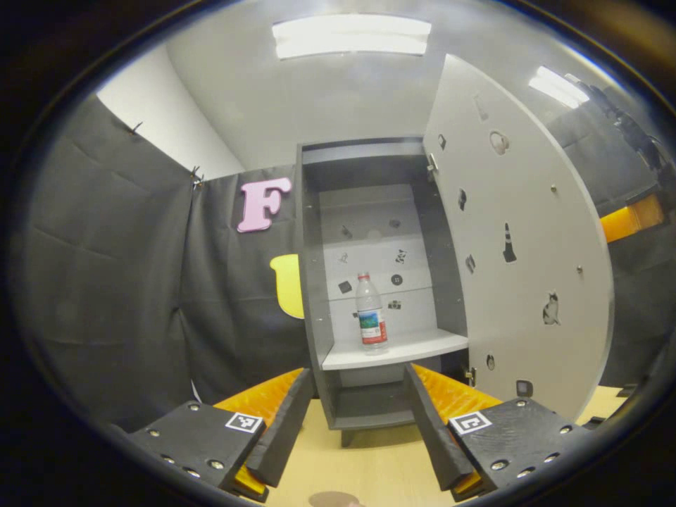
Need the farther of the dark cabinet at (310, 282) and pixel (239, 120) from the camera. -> Pixel (239, 120).
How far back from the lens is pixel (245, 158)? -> 258.4 cm.
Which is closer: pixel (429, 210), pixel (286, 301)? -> Pixel (429, 210).
